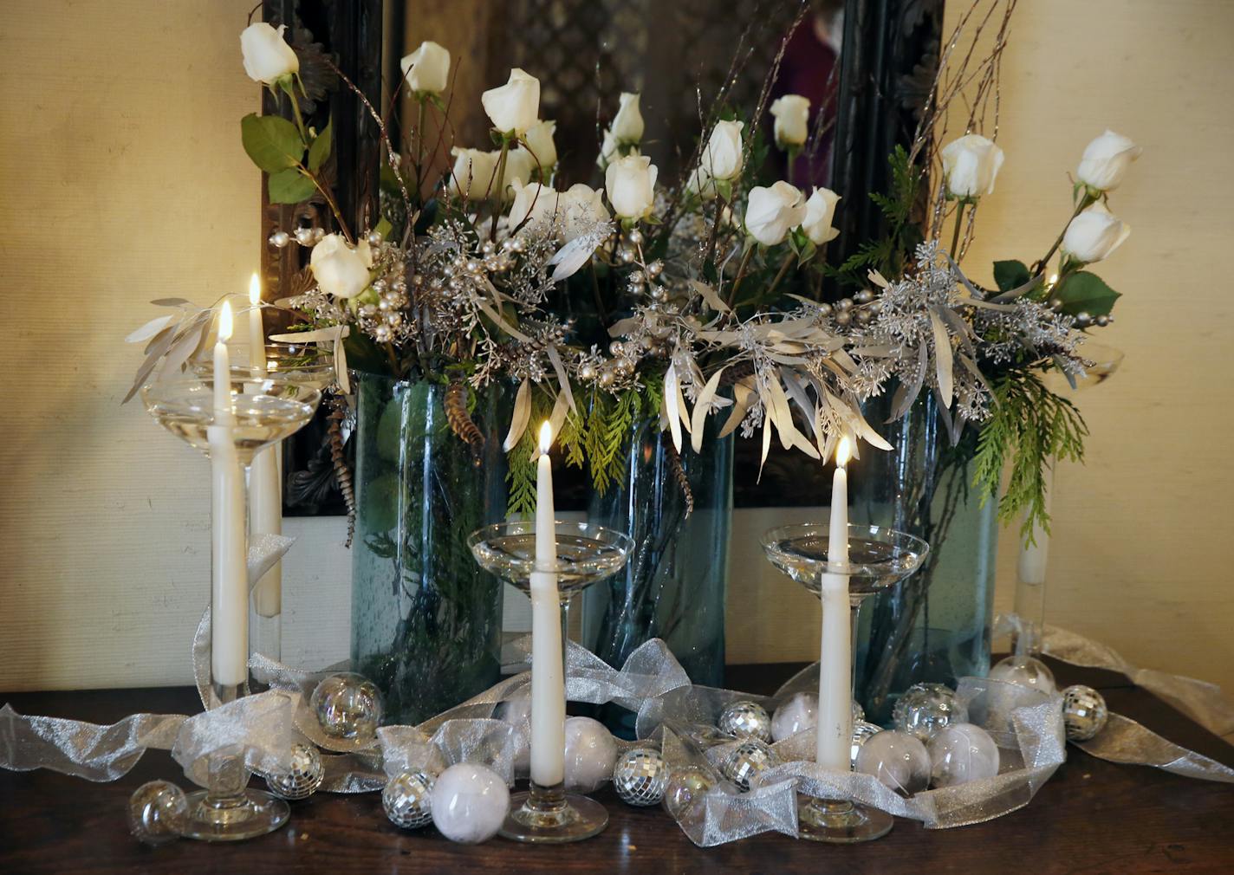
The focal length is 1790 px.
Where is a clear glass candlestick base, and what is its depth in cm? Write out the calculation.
Position in the image: (861, 583)
Edges: (841, 842), (849, 526)
Span in pixels = √((849 − 841)² + (842 − 526)²) = 316 px
Physical span ≈ 24.5 cm
Depth = focal length × physical span / span in pixels = 1790 × 24.5 / 316 = 138.8 cm
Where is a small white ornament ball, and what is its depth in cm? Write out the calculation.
Position in the image: (469, 802)
Edges: (463, 843), (477, 764)
Span in pixels = √((477 − 463)² + (843 − 764)²) = 80 px
Physical span ≈ 5.9 cm
Depth = focal length × physical span / span in pixels = 1790 × 5.9 / 80 = 132.0 cm
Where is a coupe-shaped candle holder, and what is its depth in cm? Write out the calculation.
Position in the image: (572, 579)
Edges: (552, 840), (556, 525)
Span in pixels = √((556 − 552)² + (840 − 525)²) = 315 px
Physical span ≈ 23.8 cm
Depth = focal length × physical span / span in pixels = 1790 × 23.8 / 315 = 135.2 cm
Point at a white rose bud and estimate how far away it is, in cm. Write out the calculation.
Position in the image: (1094, 235)
Edges: (1062, 249), (1120, 221)
Span in pixels = √((1120 − 1062)² + (249 − 221)²) = 64 px
Physical span ≈ 5.3 cm
Depth = focal length × physical span / span in pixels = 1790 × 5.3 / 64 = 148.2 cm
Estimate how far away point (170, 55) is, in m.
1.55
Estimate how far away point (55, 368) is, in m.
1.57
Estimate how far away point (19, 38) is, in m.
1.51
